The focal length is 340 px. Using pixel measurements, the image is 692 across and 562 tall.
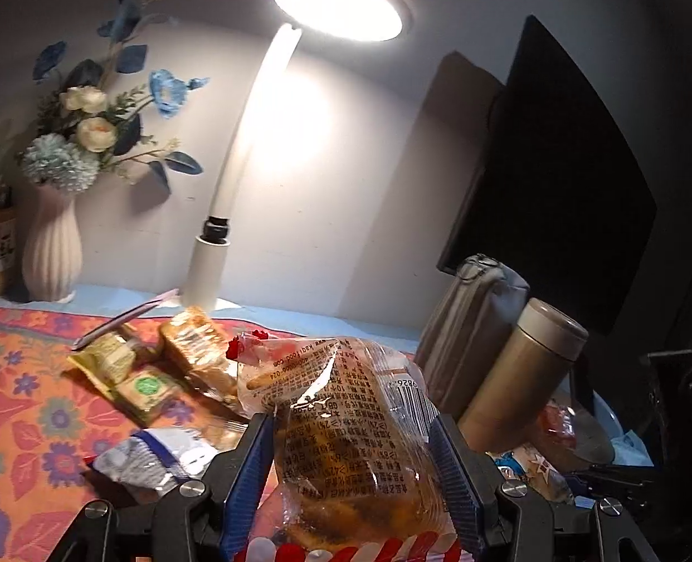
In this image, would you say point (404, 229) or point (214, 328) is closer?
point (214, 328)

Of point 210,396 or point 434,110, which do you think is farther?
point 434,110

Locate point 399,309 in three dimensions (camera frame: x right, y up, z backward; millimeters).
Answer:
(107, -57, -683)

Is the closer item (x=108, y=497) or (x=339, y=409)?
(x=339, y=409)

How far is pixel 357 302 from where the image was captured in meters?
0.64

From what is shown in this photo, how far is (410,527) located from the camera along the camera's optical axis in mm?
78

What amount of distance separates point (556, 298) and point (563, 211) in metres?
0.21

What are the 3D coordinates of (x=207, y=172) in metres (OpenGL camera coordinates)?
(-0.196, 0.161, -0.450)

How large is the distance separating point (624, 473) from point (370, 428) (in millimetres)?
210

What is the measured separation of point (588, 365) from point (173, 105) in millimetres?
783

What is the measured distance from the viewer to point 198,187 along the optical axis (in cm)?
45.5

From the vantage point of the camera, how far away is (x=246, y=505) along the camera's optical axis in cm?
7.1

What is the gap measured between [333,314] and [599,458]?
20.28 inches

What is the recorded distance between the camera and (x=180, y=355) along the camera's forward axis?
0.30 m

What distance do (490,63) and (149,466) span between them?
0.79m

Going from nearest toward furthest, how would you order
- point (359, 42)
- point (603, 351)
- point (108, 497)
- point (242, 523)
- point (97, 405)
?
point (242, 523) < point (108, 497) < point (97, 405) < point (359, 42) < point (603, 351)

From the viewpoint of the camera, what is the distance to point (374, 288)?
0.64m

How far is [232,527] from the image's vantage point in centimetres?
6.0

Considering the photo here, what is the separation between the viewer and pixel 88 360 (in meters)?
0.25

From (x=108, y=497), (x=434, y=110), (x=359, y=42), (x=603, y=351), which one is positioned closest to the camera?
(x=108, y=497)

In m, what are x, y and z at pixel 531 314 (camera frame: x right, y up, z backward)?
(0.164, -0.026, -0.272)

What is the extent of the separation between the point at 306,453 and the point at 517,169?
590 millimetres

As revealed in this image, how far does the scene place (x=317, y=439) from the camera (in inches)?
3.43
